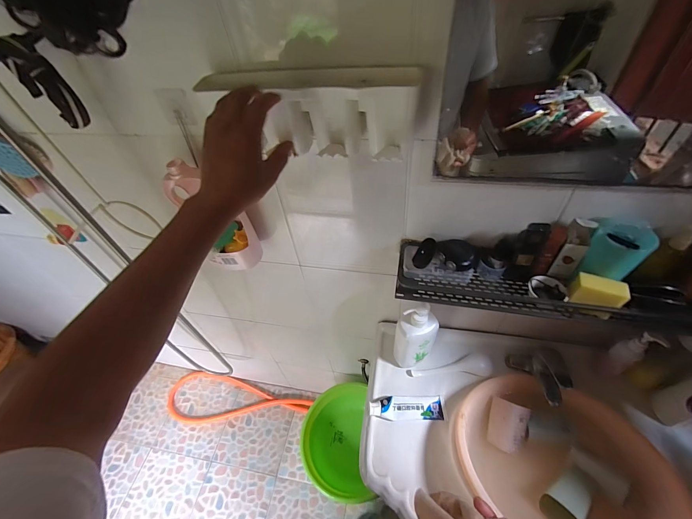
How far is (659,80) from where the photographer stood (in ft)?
3.501

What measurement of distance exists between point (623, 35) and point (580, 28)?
18.6 centimetres

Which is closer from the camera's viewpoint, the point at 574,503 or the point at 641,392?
the point at 574,503

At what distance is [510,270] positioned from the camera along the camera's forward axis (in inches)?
22.34

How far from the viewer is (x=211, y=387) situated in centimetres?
156.9

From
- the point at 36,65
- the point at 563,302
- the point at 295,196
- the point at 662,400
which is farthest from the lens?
the point at 295,196

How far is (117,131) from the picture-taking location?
1.859 feet

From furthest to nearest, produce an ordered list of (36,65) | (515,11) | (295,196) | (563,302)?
(295,196) > (515,11) > (563,302) > (36,65)

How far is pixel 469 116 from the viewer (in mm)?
1021

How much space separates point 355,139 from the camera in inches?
17.49

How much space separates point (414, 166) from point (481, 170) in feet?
2.271

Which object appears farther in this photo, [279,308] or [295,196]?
[295,196]

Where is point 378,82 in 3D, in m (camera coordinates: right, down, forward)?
(0.043, -0.234, 0.400)

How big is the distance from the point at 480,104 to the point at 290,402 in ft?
4.928

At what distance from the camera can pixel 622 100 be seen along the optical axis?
1215 mm

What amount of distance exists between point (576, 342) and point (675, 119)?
0.904m

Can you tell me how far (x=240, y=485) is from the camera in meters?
1.315

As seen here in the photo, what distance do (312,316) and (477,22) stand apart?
1.150 metres

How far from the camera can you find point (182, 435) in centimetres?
146.7

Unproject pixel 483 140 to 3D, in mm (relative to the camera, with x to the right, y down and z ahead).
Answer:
(481, -419, 1067)

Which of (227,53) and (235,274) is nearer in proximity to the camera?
(227,53)

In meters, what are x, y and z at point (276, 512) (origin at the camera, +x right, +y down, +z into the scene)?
(-0.278, 1.007, 1.225)

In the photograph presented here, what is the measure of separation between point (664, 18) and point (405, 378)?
1479 mm
